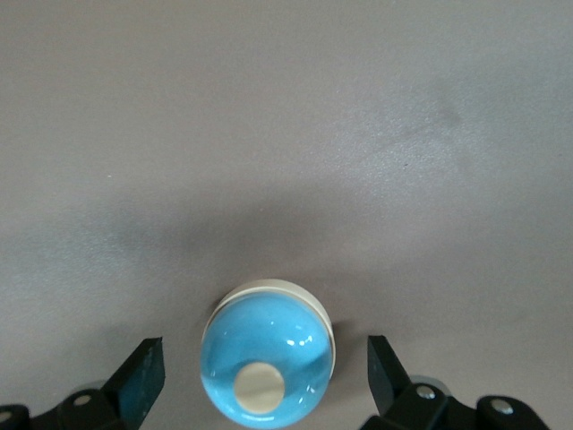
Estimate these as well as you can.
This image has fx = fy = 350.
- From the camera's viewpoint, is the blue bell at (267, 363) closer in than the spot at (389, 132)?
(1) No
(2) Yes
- 2
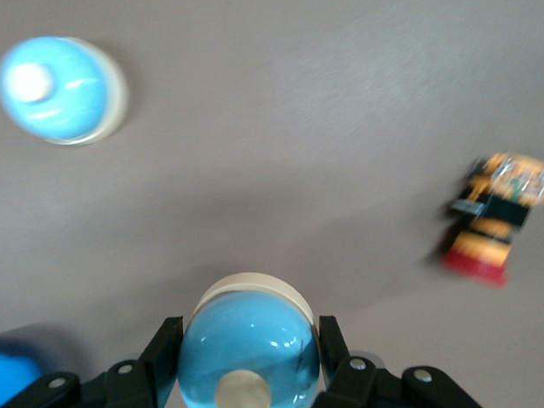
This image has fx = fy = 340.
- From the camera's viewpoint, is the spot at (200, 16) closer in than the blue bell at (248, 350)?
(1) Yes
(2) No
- 2
